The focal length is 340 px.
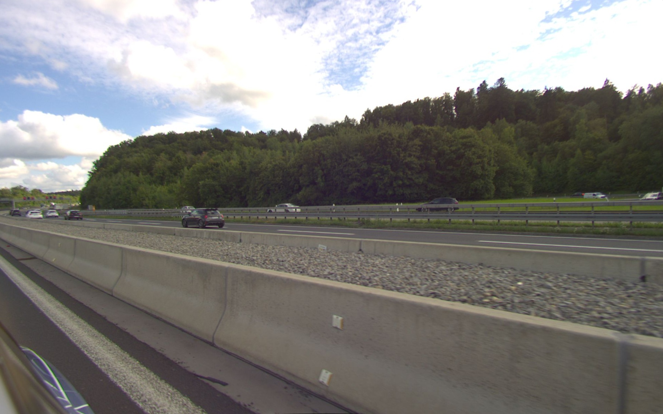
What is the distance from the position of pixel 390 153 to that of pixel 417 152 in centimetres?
553

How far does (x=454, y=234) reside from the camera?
17.0 metres

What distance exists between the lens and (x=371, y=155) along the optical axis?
6570 centimetres

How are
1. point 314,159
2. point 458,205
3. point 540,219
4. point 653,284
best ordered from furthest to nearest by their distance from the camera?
1. point 314,159
2. point 458,205
3. point 540,219
4. point 653,284

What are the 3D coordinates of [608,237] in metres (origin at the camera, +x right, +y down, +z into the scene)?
(11.64, 1.28, 14.19)

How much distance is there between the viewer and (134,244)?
8.65 m

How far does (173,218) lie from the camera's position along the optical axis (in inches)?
1797

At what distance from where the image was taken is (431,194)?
6446 centimetres

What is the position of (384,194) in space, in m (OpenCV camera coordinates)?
(10.59, -2.08, 63.28)

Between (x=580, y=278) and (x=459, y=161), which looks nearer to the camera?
(x=580, y=278)

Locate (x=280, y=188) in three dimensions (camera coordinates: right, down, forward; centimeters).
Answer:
(-1001, -364, 7448)

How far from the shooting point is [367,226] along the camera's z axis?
23.9 metres

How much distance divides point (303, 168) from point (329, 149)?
6673mm

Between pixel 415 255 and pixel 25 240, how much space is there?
54.3 feet

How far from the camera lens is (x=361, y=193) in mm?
66866

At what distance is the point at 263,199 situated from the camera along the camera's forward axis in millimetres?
74742

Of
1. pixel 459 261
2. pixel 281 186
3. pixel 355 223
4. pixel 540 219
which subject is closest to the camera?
pixel 459 261

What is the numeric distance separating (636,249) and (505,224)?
8475mm

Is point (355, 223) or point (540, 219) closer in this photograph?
point (540, 219)

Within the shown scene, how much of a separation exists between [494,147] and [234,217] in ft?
208

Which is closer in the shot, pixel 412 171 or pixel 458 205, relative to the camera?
pixel 458 205

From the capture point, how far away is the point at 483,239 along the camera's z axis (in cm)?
1425

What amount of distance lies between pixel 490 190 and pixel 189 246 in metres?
63.5
